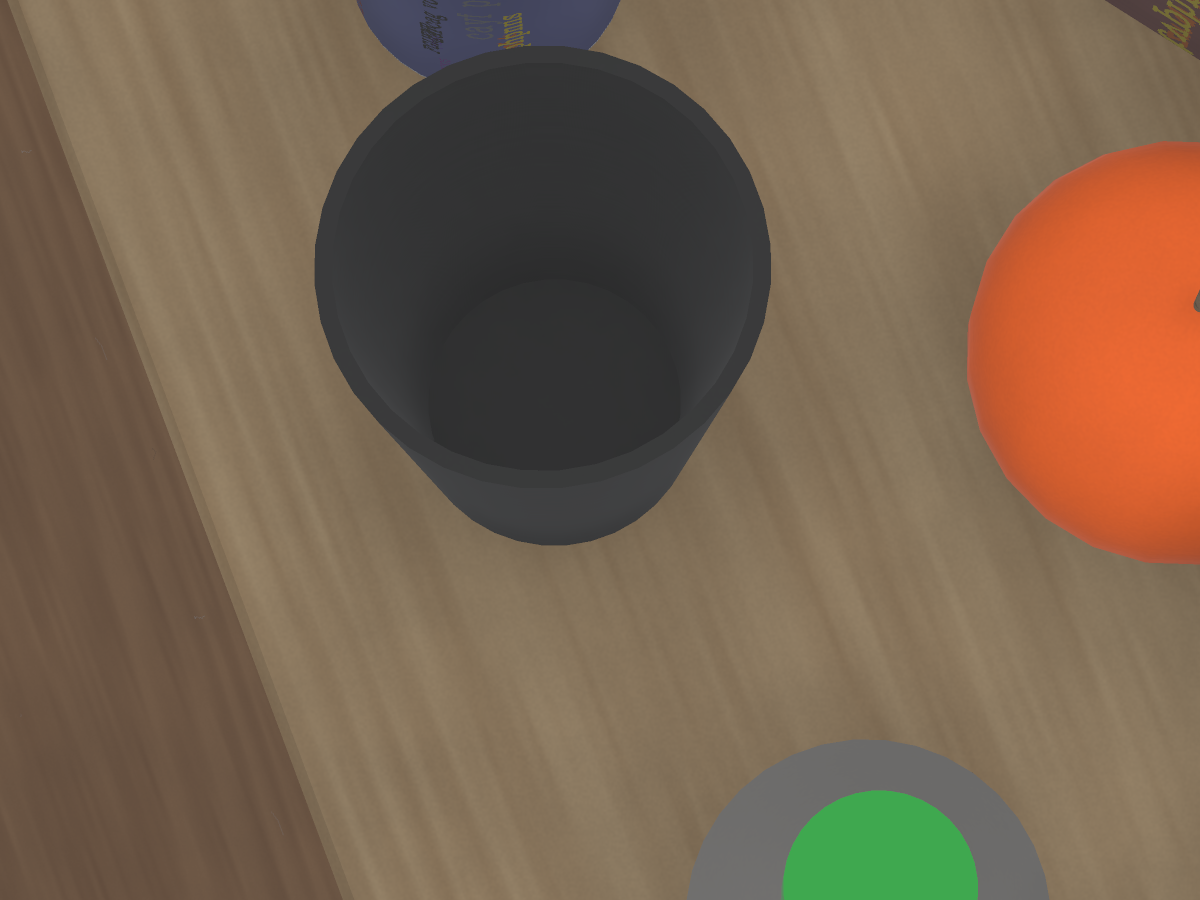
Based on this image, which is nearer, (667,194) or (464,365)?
(667,194)

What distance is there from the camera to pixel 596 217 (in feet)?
2.86

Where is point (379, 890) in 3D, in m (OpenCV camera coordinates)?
(-0.040, 0.081, 0.886)

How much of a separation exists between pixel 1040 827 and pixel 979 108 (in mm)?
138

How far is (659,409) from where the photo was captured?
0.90m

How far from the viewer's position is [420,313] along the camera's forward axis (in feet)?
2.88

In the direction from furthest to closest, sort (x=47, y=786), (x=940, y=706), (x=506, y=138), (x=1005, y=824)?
(x=47, y=786)
(x=940, y=706)
(x=506, y=138)
(x=1005, y=824)

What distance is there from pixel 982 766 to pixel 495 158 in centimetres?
14.8

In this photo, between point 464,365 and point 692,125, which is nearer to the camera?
point 692,125

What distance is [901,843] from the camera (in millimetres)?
745

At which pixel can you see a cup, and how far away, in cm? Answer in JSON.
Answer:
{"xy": [544, 284], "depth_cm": 90.6}

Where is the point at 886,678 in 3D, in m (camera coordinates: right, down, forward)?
(0.053, 0.042, 0.893)

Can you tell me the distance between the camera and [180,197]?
914 millimetres

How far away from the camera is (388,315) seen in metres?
0.85

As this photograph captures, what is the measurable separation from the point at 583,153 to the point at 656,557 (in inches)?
3.57

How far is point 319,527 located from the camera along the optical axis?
900 mm

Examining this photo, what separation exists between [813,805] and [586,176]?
140mm

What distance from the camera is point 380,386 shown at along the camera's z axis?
829 millimetres
